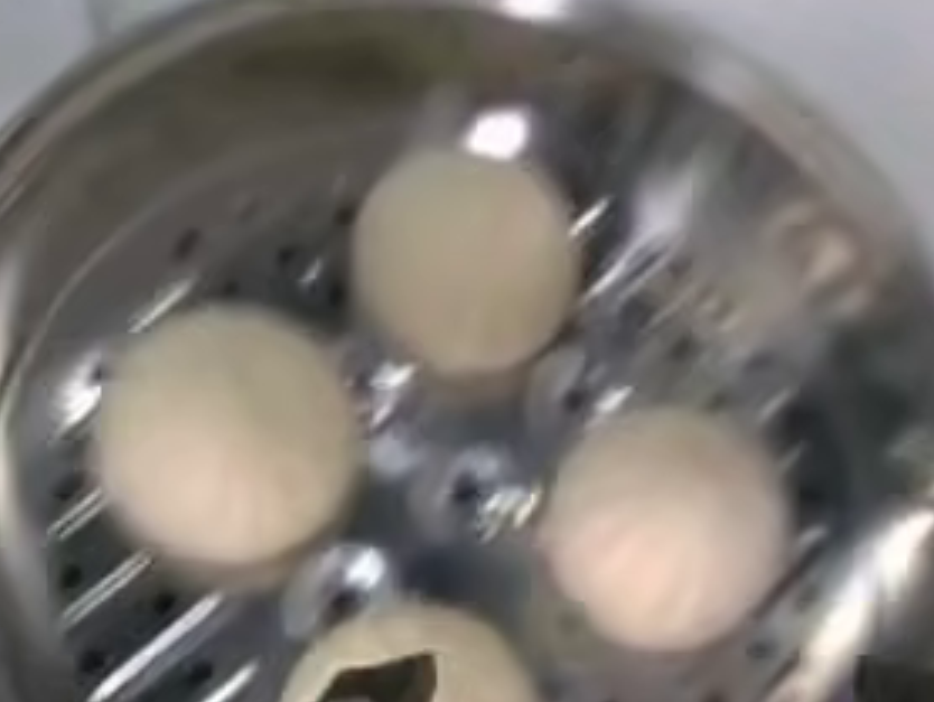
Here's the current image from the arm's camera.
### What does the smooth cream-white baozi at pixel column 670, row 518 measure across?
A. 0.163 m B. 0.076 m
B

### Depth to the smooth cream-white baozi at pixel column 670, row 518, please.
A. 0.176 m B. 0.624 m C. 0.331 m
C

